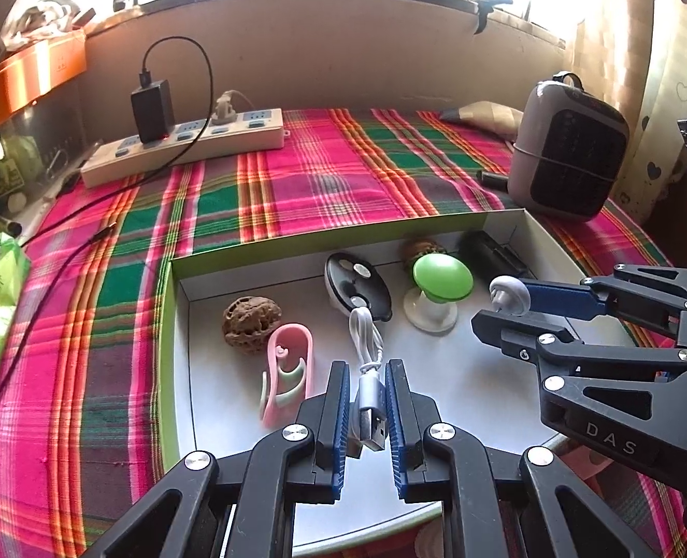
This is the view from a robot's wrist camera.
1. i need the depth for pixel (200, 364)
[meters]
Estimated at 0.151 m.
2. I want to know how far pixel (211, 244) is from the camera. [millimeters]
Roughly 214 mm.
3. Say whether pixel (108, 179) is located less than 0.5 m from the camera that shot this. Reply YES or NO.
YES
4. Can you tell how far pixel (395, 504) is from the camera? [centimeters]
Its depth is about 11.0 cm.
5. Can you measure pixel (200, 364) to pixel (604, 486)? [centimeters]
About 23.5 cm.
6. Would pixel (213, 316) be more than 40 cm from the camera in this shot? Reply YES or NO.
NO
